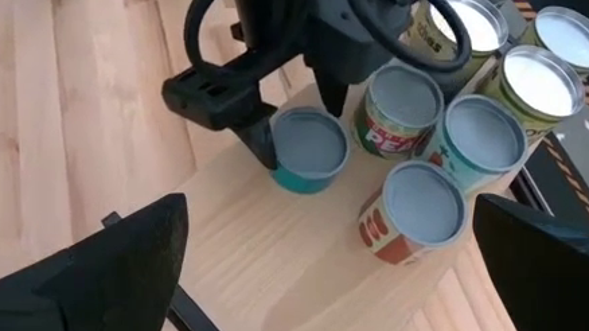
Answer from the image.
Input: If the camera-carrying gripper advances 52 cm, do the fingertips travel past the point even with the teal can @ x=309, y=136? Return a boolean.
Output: True
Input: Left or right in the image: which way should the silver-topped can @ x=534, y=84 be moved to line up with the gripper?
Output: Left.
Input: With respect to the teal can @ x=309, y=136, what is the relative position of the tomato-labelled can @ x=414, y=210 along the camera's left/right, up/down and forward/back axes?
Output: Right by 7.4 cm, down by 5.3 cm, back by 4.5 cm.
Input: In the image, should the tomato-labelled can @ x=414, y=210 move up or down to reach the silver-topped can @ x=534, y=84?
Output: Up.
